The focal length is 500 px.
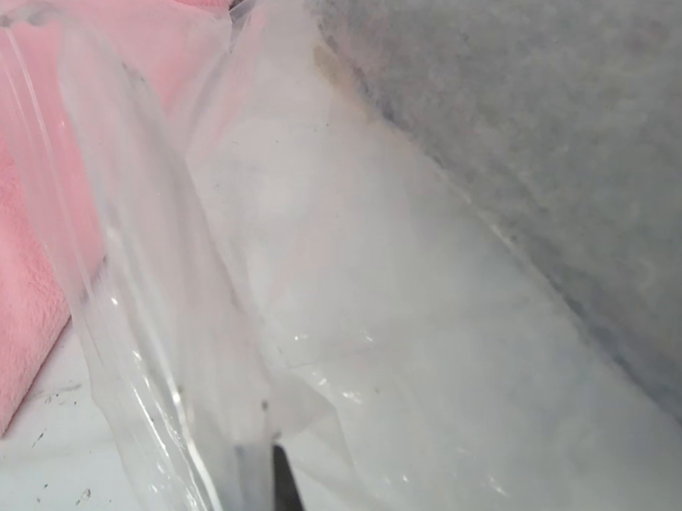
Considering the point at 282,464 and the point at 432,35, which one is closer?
the point at 282,464

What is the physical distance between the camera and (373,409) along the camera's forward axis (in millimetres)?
249

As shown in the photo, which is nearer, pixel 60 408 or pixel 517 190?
pixel 517 190

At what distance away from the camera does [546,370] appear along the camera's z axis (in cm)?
24.1

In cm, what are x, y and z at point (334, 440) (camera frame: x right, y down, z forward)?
(-0.6, 8.0, 24.8)

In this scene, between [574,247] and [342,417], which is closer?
[574,247]

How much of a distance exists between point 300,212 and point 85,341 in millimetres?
149

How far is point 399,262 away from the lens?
269mm

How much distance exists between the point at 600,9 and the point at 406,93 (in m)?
0.065

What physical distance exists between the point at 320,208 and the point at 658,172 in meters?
0.169

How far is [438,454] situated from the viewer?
238mm

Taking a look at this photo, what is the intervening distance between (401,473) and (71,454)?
0.182 metres

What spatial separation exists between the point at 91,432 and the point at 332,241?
171 millimetres

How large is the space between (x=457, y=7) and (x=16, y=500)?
0.323m

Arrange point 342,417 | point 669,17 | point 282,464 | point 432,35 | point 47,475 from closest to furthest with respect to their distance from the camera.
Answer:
point 282,464 → point 669,17 → point 432,35 → point 342,417 → point 47,475

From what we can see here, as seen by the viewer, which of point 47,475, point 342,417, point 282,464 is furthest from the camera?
point 47,475

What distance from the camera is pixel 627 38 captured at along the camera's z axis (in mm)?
155

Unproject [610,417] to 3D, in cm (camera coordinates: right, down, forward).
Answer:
(10.4, 5.8, 23.1)

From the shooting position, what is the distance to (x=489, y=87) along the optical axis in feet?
0.566

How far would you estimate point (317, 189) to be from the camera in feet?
0.963

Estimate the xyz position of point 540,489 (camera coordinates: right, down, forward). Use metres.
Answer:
(0.076, 0.085, 0.228)

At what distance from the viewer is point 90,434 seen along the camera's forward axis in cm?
27.5

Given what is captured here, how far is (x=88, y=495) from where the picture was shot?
0.264m
